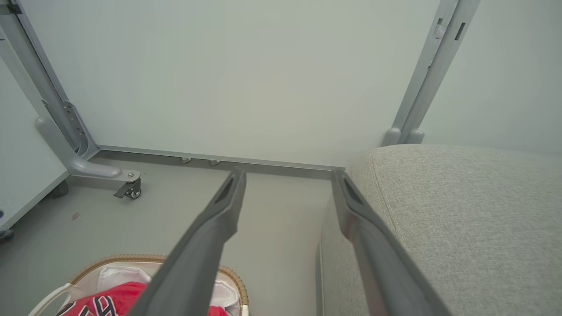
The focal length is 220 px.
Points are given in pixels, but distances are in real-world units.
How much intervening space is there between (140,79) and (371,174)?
0.61 meters

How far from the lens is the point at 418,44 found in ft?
1.54

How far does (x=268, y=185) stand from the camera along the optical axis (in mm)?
718

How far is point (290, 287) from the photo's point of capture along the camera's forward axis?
47.1 centimetres

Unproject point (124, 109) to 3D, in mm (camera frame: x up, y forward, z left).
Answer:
(142, 627, 464)

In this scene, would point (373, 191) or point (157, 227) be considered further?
point (157, 227)

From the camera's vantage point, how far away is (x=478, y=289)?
0.16 meters

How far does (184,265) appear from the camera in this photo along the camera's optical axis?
0.201 ft

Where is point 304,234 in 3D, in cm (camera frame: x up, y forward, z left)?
(-20.6, 57.9, -6.7)

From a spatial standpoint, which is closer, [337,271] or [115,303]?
[337,271]

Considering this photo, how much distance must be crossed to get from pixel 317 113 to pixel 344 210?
0.53 metres

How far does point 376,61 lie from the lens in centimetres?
49.7

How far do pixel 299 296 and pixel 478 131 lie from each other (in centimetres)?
64.0

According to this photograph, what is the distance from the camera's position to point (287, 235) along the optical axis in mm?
573

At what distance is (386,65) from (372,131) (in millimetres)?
177

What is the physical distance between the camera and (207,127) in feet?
2.12

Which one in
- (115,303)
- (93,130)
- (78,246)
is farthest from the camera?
(93,130)

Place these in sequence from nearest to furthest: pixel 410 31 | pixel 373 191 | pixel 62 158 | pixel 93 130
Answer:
pixel 373 191
pixel 410 31
pixel 62 158
pixel 93 130

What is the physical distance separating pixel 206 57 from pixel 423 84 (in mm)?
537

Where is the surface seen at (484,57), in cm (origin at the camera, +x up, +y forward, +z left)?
(22.9, 46.6, -46.4)

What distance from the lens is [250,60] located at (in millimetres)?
519

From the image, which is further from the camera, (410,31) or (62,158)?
(62,158)

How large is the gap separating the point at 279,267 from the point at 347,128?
407mm
